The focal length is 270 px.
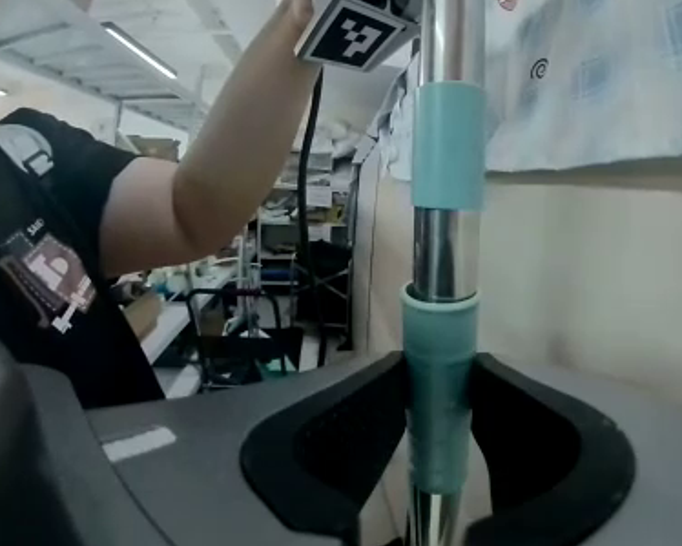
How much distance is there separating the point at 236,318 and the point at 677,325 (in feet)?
7.103

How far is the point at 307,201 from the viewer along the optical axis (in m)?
3.219

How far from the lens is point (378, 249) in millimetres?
1243

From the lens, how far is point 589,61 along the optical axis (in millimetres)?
90

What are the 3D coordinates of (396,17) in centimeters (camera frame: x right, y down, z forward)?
(2.4, -16.5, 13.1)

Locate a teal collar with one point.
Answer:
[440, 399]

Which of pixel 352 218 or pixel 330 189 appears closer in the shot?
pixel 352 218

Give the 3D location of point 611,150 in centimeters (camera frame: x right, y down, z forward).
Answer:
(14.5, -6.4, 9.1)

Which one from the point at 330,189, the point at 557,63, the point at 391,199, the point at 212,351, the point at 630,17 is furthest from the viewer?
the point at 330,189

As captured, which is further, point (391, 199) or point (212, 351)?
point (212, 351)

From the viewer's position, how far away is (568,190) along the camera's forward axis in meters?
0.146

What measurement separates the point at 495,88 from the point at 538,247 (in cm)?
17.4

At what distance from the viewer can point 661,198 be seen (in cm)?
7.5

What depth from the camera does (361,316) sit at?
1794mm

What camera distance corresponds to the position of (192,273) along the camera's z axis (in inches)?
70.06

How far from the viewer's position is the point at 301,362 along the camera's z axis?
7.816 ft

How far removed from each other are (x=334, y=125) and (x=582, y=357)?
314.3 cm

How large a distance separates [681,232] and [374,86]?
2.840 meters
